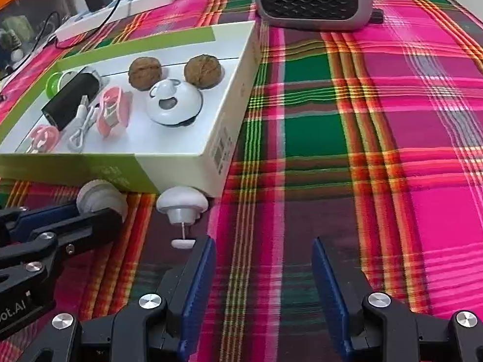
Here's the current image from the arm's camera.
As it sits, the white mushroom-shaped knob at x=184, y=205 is 2.1 cm tall.
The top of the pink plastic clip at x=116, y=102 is 1.8 cm above the table.
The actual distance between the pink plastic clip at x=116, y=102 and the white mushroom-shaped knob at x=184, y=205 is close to 13.6 cm.
